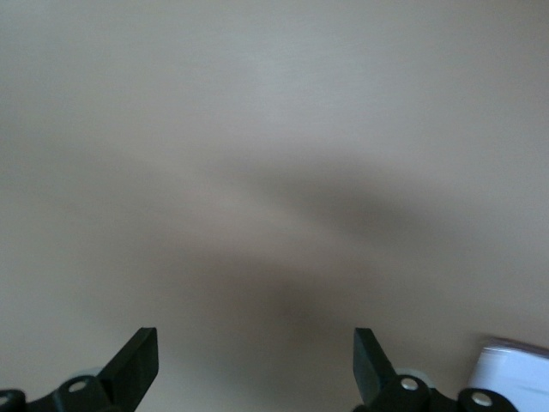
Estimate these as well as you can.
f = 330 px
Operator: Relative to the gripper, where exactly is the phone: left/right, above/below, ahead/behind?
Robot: right 8.0 in, down 3.1 in, forward 4.0 in
